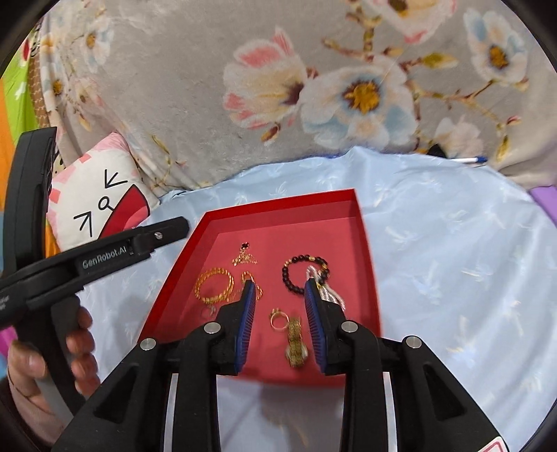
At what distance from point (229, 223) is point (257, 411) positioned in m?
0.281

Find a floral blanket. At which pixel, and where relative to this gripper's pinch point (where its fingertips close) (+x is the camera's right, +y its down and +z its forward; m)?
[279, 87], offset (-0.003, -0.297, 0.190)

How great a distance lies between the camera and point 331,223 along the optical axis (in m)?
0.310

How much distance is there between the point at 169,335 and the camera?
225 mm

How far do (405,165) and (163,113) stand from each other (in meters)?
0.514

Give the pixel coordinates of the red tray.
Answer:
(369, 278)

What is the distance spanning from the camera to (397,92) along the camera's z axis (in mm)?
271

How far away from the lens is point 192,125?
406 millimetres

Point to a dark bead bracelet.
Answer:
(296, 275)

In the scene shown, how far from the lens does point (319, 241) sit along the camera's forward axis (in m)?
0.293

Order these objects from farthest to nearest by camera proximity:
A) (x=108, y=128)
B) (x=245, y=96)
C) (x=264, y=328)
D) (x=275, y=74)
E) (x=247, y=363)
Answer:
(x=108, y=128) → (x=245, y=96) → (x=275, y=74) → (x=264, y=328) → (x=247, y=363)

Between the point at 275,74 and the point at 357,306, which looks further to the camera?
the point at 275,74

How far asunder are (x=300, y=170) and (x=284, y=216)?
13.8cm

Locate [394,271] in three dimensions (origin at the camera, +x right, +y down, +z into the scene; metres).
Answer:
(0.131, 0.043, 0.220)

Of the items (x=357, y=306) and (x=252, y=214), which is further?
(x=252, y=214)

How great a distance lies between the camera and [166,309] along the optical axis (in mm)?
232

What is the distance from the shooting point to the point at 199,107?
0.368 m

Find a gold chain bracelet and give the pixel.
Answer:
(214, 285)

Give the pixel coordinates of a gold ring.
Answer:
(277,319)

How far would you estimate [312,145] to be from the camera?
0.413 m

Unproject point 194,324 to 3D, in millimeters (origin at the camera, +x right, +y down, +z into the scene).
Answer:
(-106, 113, 238)

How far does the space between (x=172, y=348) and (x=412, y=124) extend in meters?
0.457
